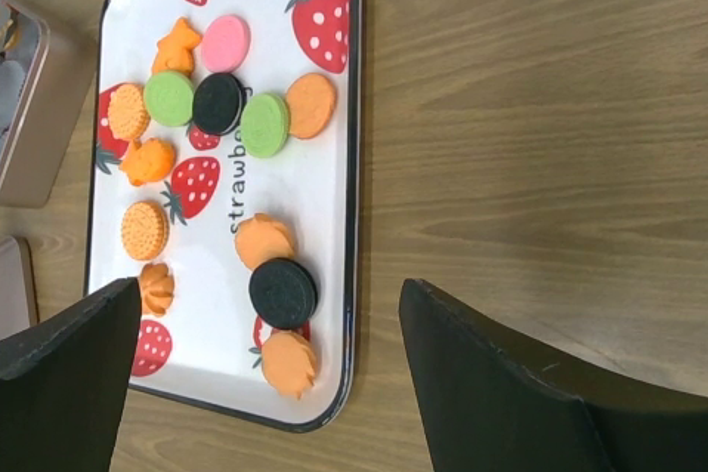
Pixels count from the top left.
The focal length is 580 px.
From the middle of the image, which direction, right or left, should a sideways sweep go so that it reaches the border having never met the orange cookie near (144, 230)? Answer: Right.
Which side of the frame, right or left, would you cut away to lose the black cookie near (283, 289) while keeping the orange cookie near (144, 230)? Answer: Right.
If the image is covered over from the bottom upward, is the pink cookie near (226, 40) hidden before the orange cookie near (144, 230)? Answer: No.
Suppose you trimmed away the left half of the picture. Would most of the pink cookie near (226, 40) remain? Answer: No.
